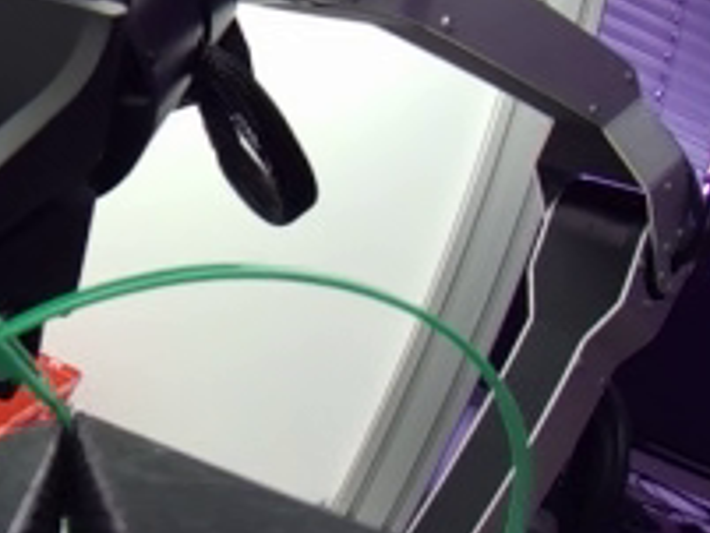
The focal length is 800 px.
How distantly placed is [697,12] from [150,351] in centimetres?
239.2

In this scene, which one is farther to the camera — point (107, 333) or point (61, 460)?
point (107, 333)

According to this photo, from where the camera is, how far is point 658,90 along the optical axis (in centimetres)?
251.8

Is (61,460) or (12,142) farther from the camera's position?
(12,142)

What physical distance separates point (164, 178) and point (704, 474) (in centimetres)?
160.2

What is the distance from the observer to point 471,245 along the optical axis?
2.526ft

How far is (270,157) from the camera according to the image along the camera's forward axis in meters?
0.241

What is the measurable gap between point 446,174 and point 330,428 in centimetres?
28.0

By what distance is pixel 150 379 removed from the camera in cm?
81.9

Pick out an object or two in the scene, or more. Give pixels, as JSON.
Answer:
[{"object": "tie", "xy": [347, 284]}]

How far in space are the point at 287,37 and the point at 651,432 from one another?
1435 millimetres

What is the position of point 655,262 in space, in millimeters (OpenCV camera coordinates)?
(158, 0, 395)

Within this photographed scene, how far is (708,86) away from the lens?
2.520m

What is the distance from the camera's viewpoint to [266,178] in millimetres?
251

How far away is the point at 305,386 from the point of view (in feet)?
2.681

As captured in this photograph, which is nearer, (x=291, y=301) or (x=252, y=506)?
(x=252, y=506)

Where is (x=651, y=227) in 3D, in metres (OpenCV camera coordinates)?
(0.153, -0.017, 0.388)

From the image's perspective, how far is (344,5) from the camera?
0.261 metres
